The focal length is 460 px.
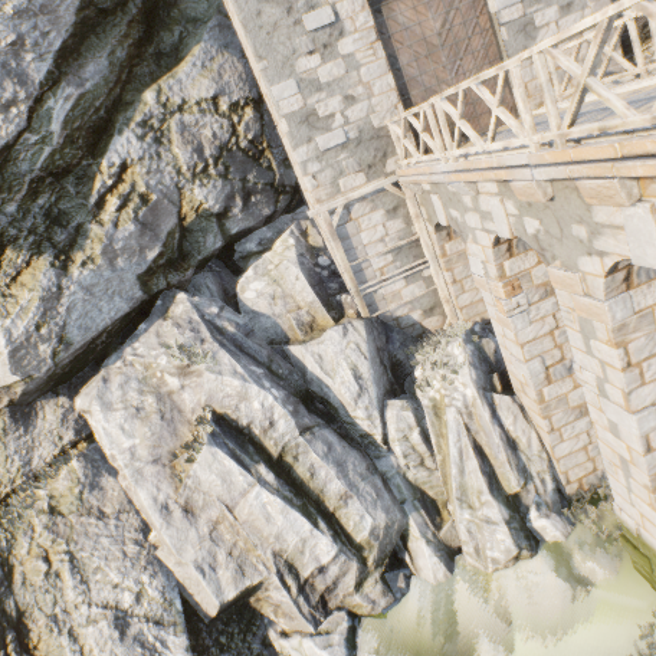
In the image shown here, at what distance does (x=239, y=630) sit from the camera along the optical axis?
1108 centimetres

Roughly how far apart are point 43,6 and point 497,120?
10.4 meters

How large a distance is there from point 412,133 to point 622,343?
766 cm

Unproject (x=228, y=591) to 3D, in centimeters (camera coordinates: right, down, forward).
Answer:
(-214, 561, 1041)

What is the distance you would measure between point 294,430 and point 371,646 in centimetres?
467

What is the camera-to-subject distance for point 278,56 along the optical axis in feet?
34.3

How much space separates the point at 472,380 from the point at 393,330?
269 cm

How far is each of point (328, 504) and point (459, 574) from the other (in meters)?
3.28

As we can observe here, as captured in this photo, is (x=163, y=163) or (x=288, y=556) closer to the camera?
(x=288, y=556)

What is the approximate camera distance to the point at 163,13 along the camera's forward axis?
11.8 m

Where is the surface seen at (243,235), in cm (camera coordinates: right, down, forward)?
(-242, -273, 1314)

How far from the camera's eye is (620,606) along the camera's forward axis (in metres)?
8.77

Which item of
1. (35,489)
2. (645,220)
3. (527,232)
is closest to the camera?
(645,220)

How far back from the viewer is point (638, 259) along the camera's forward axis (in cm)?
506

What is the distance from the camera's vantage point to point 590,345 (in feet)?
22.9

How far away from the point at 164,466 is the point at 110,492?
5.45ft

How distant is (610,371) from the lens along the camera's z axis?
679 centimetres

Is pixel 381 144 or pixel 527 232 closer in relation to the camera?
pixel 527 232

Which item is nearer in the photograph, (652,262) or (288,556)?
(652,262)

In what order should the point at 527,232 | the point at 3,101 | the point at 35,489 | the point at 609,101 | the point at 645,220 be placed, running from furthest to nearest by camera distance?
the point at 35,489 → the point at 3,101 → the point at 527,232 → the point at 645,220 → the point at 609,101

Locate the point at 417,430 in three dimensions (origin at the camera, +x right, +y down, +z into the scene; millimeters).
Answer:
(2210, 2463, 11478)

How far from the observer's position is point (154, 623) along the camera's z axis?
1057 centimetres

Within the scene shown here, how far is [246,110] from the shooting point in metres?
12.1
